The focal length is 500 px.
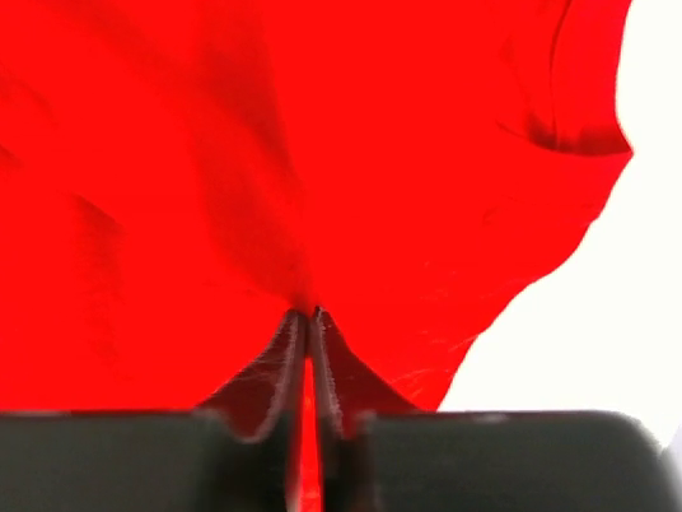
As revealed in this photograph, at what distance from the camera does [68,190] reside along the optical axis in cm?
12.5

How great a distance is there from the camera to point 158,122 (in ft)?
0.407

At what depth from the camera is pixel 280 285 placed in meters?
0.164

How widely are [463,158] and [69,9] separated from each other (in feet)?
0.382

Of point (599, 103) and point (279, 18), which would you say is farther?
point (599, 103)

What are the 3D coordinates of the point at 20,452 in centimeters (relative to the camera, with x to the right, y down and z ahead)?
(-2.1, 1.3, 3.1)

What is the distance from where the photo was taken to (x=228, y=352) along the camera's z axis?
0.560ft

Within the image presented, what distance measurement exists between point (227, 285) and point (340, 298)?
0.135ft

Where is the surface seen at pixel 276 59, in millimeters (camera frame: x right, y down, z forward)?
(-17, -52, 129)

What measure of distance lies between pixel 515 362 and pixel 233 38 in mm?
189

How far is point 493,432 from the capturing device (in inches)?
1.33

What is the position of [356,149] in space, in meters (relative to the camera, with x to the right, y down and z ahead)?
(0.005, -0.032, 0.150)

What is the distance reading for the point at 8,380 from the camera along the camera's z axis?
147mm

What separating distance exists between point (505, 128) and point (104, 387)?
0.156 meters

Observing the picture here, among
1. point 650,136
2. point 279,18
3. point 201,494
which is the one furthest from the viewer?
point 650,136

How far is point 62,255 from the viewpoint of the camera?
13.3 cm

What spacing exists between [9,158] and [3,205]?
13 mm

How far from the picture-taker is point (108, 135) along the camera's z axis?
12.2 cm

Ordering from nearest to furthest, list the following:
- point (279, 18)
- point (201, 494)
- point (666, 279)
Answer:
1. point (201, 494)
2. point (279, 18)
3. point (666, 279)

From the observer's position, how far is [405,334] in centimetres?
19.2

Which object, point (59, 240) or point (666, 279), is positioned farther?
point (666, 279)

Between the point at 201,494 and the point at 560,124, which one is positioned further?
the point at 560,124

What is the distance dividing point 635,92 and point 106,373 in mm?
207
